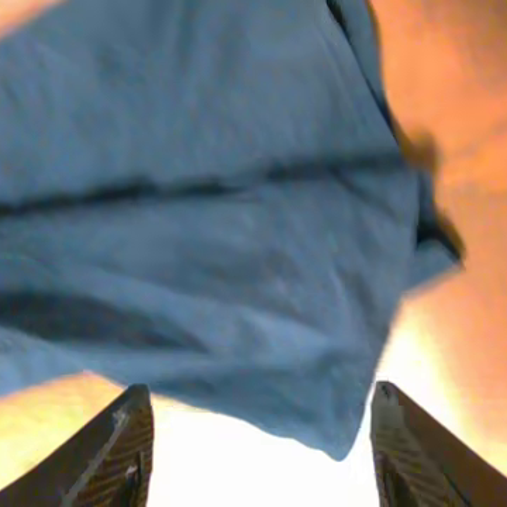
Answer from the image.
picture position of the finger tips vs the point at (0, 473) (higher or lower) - higher
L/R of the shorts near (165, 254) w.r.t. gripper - left
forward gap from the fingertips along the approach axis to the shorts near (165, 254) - 25.2 centimetres
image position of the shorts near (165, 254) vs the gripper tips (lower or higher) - higher
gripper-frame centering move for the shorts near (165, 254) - left by 7.5 centimetres, then down by 7.9 centimetres
